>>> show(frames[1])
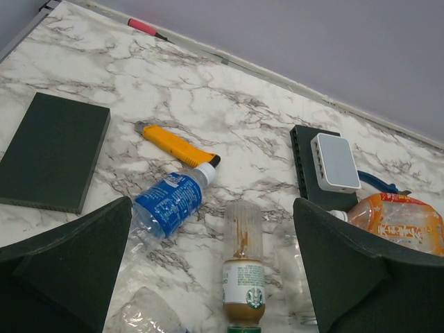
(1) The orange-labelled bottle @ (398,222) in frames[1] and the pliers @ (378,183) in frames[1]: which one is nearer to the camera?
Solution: the orange-labelled bottle
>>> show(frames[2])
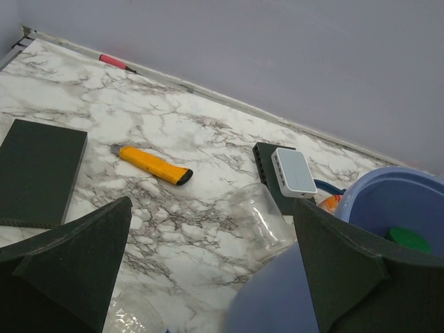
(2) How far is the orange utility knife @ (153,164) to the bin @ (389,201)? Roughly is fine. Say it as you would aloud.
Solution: three hundred forty millimetres
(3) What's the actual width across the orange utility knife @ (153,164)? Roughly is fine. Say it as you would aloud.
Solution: thirty millimetres
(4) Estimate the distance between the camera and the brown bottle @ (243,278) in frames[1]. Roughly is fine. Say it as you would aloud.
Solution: three hundred twenty-four millimetres
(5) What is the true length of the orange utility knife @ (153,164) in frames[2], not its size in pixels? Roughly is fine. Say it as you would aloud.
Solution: one hundred forty-three millimetres
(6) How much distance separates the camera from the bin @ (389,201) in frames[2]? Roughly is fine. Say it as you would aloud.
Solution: two hundred seventy millimetres
